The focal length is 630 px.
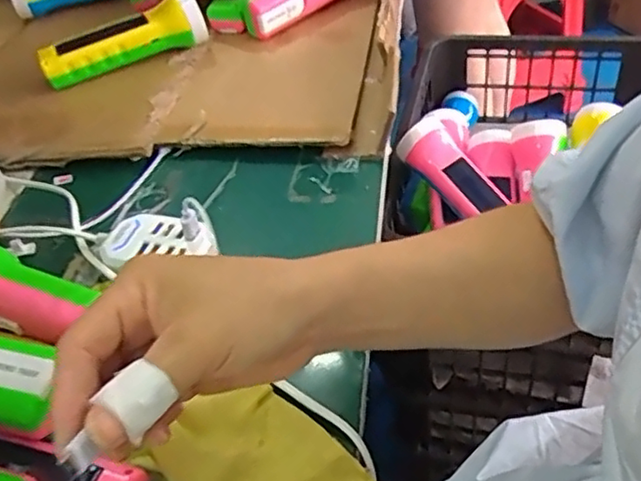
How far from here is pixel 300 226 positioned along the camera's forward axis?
473 millimetres

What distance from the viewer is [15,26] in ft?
2.577

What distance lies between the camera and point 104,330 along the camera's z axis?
0.817 feet

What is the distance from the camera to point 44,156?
1.810 feet

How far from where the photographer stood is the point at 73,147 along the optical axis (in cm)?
55.2

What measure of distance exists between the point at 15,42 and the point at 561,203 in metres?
0.679

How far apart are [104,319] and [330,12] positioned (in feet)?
1.731

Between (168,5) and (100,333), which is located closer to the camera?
(100,333)

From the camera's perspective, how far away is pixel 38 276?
1.297ft

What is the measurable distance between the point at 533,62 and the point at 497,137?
25.0 cm

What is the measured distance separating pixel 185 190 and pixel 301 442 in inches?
9.68

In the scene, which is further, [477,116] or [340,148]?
[477,116]

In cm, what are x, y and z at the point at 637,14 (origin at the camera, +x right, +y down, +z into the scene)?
(103.3, -73.8, 200.0)

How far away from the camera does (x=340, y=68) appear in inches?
24.72

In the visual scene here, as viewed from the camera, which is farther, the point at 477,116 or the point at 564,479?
the point at 477,116

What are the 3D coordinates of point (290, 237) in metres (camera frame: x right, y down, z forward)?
(-0.022, -0.002, 0.466)

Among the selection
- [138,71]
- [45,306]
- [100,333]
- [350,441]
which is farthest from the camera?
[138,71]

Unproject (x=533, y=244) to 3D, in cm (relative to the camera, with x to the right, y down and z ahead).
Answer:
(12.3, 0.2, 35.8)

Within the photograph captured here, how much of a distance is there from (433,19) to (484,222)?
0.760m

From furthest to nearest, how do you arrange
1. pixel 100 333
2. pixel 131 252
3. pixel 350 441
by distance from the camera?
pixel 131 252, pixel 350 441, pixel 100 333

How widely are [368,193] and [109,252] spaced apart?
19.4 centimetres

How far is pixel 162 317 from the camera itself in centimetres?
25.4

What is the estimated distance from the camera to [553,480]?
0.366 metres
